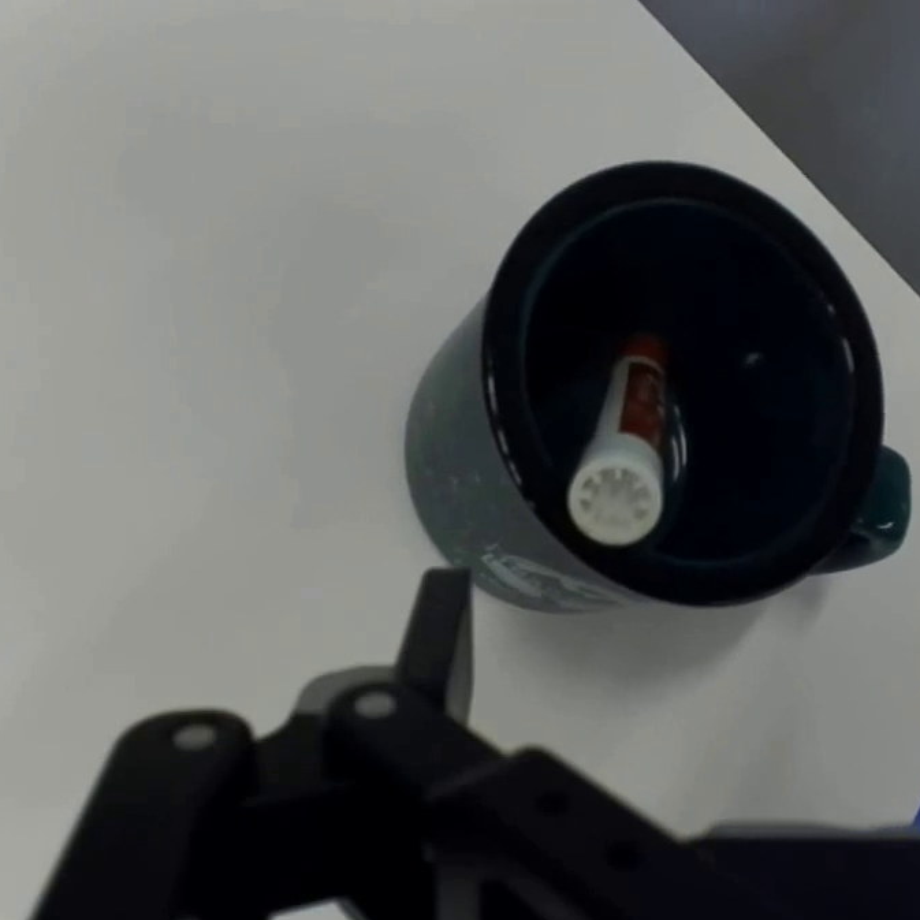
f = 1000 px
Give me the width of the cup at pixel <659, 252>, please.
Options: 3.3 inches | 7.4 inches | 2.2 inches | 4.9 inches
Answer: 4.9 inches
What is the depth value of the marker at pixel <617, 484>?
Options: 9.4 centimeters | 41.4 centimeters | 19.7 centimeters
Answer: 19.7 centimeters
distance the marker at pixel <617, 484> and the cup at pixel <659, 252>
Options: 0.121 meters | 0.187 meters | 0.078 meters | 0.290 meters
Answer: 0.078 meters
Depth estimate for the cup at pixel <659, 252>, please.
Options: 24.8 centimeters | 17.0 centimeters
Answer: 24.8 centimeters
